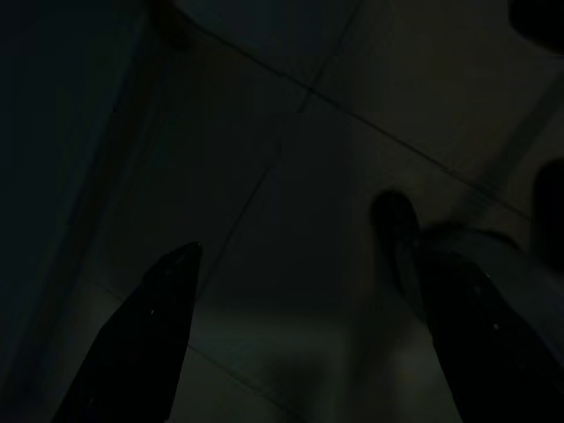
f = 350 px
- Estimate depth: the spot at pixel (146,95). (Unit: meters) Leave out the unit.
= 0.635
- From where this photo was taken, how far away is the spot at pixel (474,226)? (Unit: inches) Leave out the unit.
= 23.8
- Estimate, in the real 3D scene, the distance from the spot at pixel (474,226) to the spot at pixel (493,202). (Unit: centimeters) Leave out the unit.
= 5.0
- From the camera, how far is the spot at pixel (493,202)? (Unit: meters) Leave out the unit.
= 0.589
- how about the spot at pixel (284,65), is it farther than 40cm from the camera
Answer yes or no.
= Yes
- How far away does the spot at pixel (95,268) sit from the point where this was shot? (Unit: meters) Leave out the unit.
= 0.779
